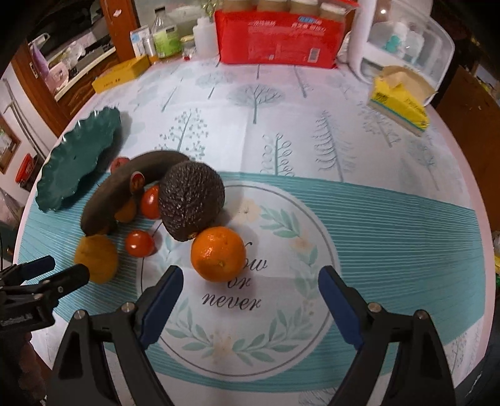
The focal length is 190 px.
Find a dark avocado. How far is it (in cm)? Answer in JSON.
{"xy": [191, 195], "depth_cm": 14.1}
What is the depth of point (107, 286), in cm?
15.8
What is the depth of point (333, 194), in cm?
20.0
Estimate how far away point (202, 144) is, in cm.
23.2
